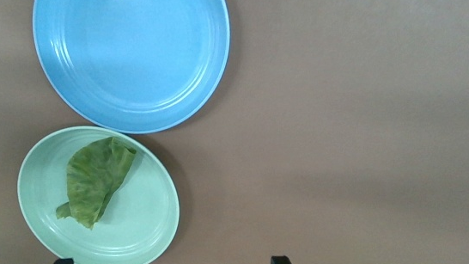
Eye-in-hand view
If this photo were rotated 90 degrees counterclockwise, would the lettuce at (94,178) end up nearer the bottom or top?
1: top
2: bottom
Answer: 2
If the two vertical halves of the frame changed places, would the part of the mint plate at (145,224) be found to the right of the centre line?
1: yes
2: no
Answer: 1
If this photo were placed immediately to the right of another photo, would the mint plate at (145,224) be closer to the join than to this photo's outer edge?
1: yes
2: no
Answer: 1
